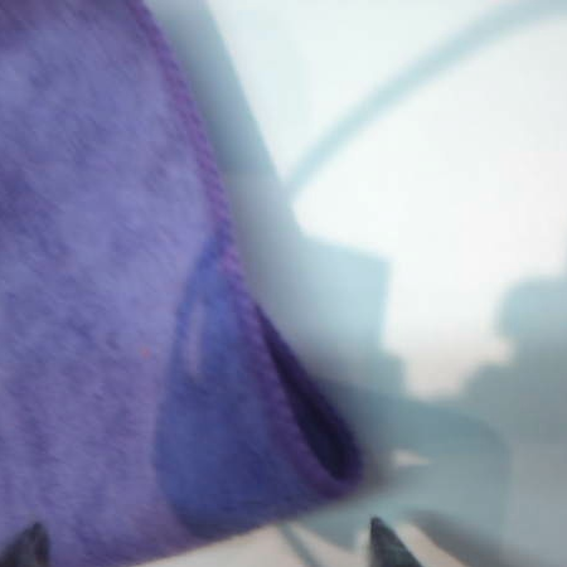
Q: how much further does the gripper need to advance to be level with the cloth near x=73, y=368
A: Approximately 2.1in.
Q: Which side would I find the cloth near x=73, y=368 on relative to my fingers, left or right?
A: The answer is left.
